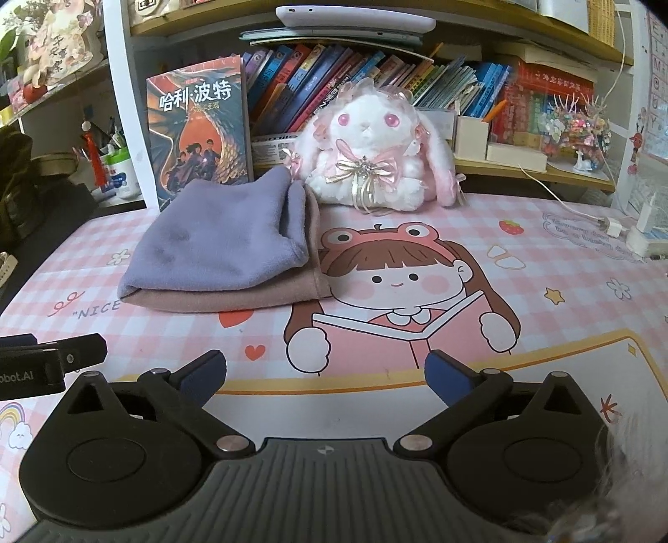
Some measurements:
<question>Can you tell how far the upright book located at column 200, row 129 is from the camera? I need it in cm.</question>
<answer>38.4 centimeters</answer>
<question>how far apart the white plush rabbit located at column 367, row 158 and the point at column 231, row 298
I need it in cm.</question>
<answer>23.4 centimeters</answer>
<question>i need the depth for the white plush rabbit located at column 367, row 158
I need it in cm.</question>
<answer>36.0 centimeters</answer>
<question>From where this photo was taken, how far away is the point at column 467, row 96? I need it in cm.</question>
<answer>42.7 centimeters</answer>
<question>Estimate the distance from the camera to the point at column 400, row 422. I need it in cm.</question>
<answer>18.1 centimeters</answer>
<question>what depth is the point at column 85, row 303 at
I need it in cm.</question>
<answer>29.2 centimeters</answer>
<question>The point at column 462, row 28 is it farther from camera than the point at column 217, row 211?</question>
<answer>yes</answer>
